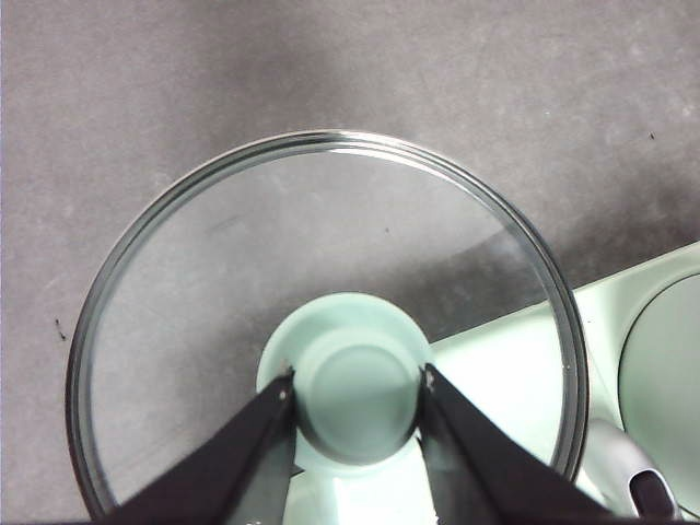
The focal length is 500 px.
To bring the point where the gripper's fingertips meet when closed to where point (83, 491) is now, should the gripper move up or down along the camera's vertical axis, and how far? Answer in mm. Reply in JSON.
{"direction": "down", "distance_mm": 36}

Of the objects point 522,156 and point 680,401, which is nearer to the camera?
point 680,401

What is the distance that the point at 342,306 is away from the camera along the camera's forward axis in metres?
0.13

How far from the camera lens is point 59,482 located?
12.76 inches

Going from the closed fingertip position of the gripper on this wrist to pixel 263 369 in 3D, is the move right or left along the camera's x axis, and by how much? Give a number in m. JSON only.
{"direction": "left", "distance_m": 0.026}

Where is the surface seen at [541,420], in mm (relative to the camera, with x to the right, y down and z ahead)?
(98, 84, 266)

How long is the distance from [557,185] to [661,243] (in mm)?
90

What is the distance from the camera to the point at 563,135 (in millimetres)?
388

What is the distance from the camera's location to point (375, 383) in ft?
0.37

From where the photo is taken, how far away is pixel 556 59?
0.40 m

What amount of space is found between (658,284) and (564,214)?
8.7 centimetres

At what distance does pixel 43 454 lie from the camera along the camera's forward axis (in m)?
0.33

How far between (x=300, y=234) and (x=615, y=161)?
0.820ft

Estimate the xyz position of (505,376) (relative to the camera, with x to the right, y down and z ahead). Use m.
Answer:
(0.080, 0.062, 0.269)

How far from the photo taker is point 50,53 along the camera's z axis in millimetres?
369

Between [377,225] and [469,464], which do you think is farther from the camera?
[377,225]

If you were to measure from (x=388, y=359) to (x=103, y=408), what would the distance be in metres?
0.29

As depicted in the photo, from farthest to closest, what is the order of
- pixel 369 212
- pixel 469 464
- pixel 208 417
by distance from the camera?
1. pixel 369 212
2. pixel 208 417
3. pixel 469 464

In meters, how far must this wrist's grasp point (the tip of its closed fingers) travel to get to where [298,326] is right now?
0.02

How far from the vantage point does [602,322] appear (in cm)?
30.8

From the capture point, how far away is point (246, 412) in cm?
9.7

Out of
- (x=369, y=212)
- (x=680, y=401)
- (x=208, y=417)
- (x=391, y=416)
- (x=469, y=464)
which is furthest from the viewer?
(x=369, y=212)

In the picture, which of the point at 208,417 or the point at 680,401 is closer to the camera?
the point at 680,401

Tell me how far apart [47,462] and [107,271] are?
0.25m

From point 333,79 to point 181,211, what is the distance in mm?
258

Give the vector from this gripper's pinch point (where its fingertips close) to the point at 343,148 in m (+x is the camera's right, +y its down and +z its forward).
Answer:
(-0.006, -0.069, 0.046)

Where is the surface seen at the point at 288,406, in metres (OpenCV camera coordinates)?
(-0.015, 0.030, 0.104)
